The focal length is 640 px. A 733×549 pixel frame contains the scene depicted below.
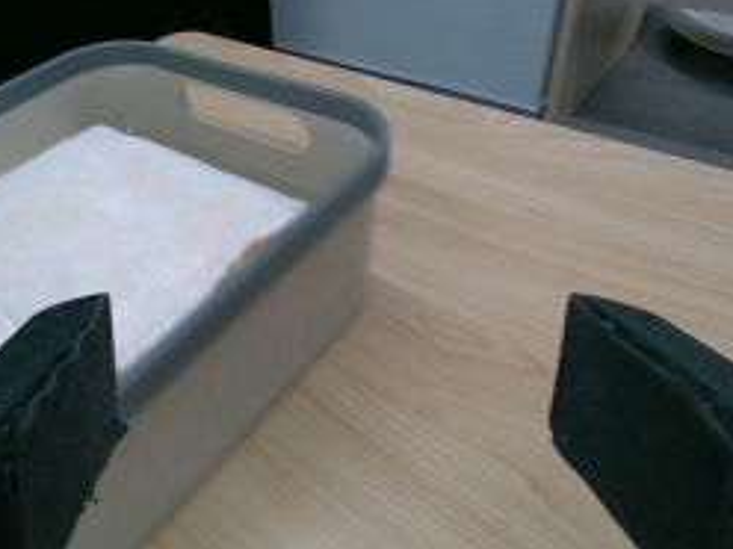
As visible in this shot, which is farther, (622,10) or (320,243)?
(622,10)

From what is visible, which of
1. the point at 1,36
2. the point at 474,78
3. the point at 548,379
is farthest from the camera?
the point at 474,78

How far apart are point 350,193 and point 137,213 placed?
0.099m

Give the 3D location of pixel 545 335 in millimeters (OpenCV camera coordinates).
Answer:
(77, 27, 293)

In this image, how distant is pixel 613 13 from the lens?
5.056ft

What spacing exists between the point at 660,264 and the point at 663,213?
40mm

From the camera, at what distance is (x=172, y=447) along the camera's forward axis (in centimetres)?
20.1

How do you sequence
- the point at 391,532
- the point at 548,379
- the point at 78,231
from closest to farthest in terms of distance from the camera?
the point at 391,532
the point at 78,231
the point at 548,379

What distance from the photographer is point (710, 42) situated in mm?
1651

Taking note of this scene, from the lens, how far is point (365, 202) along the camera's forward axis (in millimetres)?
246

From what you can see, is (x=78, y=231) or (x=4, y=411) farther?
(x=78, y=231)

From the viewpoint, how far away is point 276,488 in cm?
23.6

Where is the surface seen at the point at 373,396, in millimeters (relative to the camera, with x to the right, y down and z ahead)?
(2, 51, 267)

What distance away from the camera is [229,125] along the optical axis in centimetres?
34.0

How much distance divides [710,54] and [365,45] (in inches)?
35.38

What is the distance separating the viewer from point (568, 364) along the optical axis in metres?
0.098

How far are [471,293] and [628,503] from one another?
8.92 inches

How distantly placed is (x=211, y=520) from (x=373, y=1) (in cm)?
139.4

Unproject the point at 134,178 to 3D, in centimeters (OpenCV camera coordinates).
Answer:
(-10.6, -4.4, 28.3)

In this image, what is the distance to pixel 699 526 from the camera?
0.075m

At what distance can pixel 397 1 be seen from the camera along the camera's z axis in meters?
1.419

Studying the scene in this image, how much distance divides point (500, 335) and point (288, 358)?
9.9 cm

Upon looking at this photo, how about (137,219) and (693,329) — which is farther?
(693,329)
